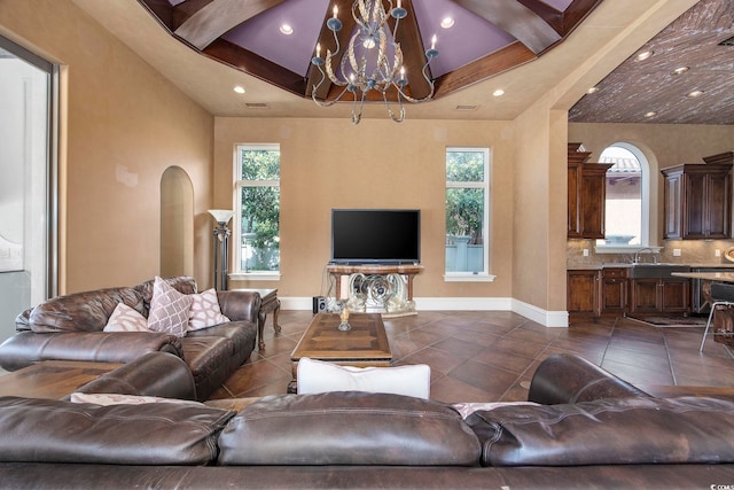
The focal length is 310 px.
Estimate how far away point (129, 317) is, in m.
2.148
